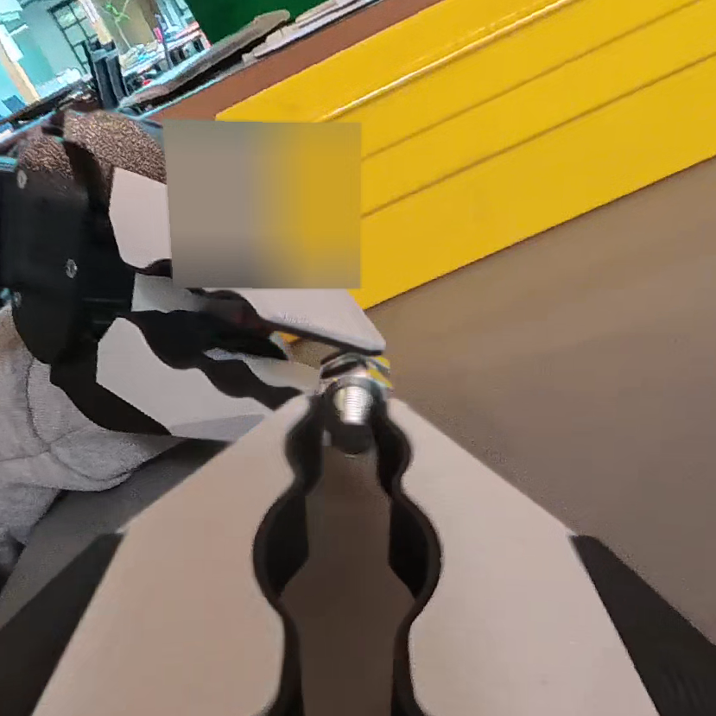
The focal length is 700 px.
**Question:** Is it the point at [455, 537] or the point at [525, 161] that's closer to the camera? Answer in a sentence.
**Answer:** The point at [455, 537] is nearer the lens.

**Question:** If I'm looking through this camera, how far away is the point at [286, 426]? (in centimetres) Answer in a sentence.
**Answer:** I'd say 12.0 cm.

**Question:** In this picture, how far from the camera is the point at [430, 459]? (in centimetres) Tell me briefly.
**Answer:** 11.1 cm.

